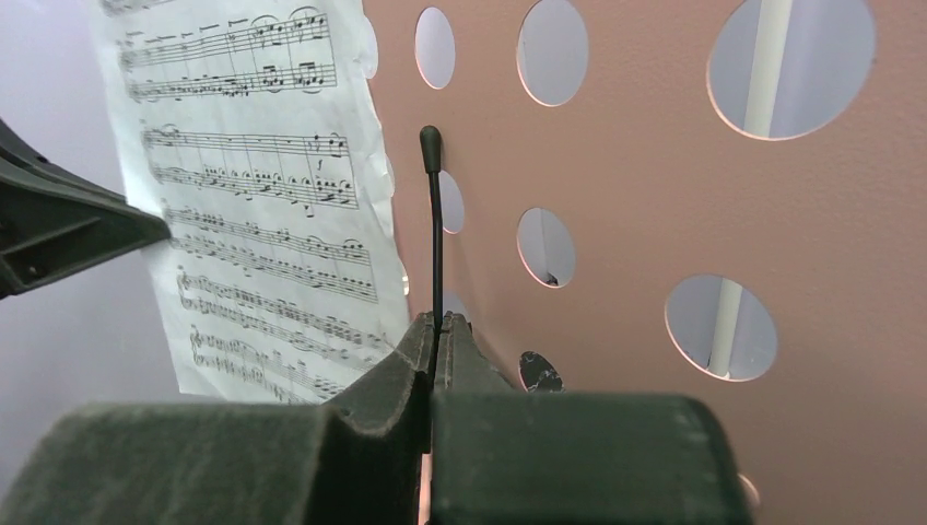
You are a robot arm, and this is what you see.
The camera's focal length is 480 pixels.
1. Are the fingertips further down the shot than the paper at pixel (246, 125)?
Yes.
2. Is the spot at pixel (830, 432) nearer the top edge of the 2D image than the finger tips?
No.
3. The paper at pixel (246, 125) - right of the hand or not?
no
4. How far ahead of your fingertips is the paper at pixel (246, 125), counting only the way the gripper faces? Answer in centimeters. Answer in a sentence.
In the gripper's forward direction, the gap from the tips to the paper at pixel (246, 125) measures 10.1 cm.
